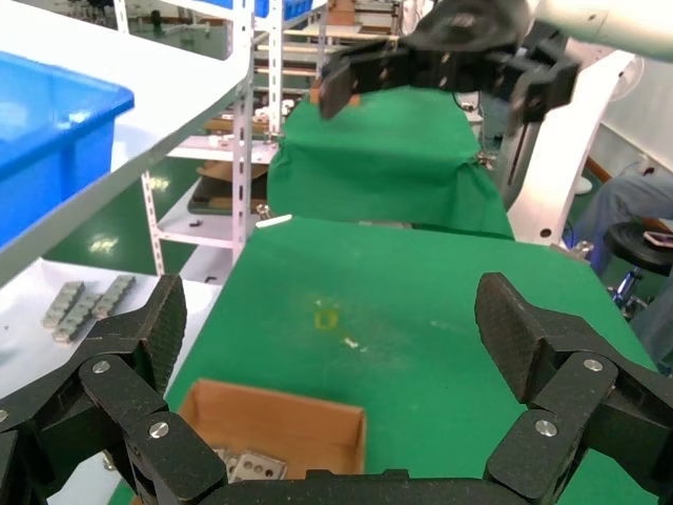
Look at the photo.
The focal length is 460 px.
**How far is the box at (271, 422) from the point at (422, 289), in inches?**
15.7 in

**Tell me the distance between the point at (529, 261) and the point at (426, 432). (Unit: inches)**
19.1 in

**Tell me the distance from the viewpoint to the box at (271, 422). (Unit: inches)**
18.5 in

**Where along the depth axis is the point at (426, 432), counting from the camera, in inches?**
21.4 in

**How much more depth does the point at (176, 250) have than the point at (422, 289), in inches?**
55.9 in

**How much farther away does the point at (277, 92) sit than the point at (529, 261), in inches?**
18.2 in

